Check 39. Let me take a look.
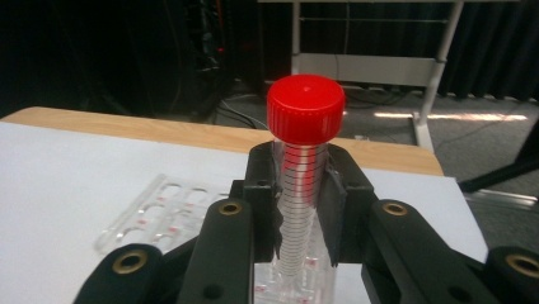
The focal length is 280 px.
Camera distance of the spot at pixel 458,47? around 171.7 cm
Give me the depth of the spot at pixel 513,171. around 103.4 cm
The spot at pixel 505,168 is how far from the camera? around 105.2 cm
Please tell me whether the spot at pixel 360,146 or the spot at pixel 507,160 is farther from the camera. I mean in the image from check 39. the spot at pixel 507,160
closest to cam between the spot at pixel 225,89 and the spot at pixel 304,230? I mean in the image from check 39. the spot at pixel 304,230
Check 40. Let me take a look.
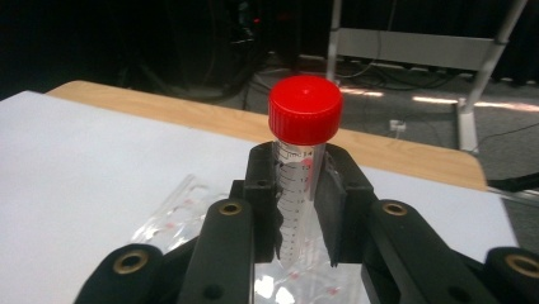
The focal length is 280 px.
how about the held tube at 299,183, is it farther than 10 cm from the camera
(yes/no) no
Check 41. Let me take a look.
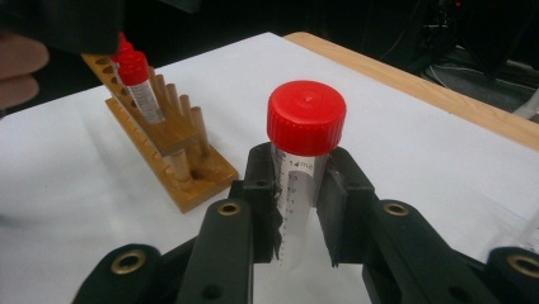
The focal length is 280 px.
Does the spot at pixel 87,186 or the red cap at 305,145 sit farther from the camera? the spot at pixel 87,186
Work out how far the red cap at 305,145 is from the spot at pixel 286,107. around 0.9 cm
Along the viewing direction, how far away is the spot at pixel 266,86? around 43.6 cm
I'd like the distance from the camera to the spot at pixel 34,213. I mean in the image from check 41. around 27.5 cm
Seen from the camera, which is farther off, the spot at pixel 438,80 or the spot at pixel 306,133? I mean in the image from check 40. the spot at pixel 438,80
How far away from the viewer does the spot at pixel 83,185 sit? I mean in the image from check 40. around 33.9 cm
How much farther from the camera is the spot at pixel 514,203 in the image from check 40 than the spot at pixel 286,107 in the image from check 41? 102.5 cm
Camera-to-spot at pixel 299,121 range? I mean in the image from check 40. around 6.2 cm
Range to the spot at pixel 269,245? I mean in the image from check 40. around 7.9 cm
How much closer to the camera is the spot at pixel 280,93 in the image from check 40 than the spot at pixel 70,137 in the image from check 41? 29.6 cm
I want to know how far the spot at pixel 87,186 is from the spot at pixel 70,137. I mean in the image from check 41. around 10.7 cm
